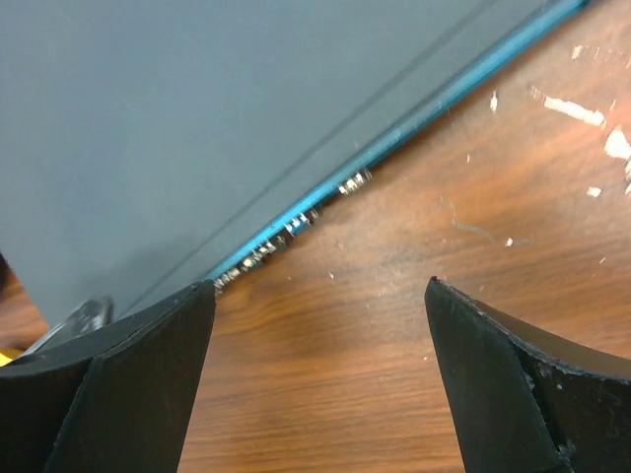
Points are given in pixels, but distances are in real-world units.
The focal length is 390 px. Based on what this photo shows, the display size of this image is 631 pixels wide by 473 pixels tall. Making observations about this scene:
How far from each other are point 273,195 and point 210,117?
2.20 inches

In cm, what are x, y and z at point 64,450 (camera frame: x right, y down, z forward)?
(-4.5, 3.6, 6.6)

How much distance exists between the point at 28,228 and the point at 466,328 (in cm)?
33.5

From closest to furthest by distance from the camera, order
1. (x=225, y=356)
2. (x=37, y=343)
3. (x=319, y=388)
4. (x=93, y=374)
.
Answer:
(x=93, y=374)
(x=37, y=343)
(x=319, y=388)
(x=225, y=356)

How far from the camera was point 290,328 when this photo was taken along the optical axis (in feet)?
0.911

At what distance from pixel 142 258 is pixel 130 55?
0.410 ft

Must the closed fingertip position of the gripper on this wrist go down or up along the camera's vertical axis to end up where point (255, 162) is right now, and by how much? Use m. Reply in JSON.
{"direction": "up", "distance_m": 0.061}

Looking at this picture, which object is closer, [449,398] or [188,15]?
[449,398]

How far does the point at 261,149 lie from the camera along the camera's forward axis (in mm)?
204

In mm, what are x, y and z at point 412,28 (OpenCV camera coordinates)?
(37, -90, 161)

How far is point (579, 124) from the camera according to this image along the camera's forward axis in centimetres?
18.1

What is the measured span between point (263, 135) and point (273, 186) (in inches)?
1.06

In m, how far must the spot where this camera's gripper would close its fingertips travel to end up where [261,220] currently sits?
0.078

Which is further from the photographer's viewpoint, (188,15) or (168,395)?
(188,15)

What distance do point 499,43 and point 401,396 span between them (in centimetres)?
20.8

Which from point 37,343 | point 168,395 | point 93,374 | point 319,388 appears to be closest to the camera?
point 93,374

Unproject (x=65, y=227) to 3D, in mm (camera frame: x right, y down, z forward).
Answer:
(-190, -11, 283)

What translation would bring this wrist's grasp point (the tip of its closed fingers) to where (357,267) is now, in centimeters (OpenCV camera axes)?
(2.3, -0.2, 9.6)

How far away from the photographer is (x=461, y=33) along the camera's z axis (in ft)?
0.506

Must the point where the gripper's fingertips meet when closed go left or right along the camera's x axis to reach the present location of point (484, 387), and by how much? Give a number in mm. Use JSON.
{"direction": "right", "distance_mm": 42}

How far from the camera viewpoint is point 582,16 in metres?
0.172

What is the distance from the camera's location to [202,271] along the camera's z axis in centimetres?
24.0

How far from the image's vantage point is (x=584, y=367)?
68 millimetres

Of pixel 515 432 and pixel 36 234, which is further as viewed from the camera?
pixel 36 234

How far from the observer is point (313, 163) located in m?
0.194

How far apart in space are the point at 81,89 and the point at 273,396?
252mm

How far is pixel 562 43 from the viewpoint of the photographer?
0.177 metres
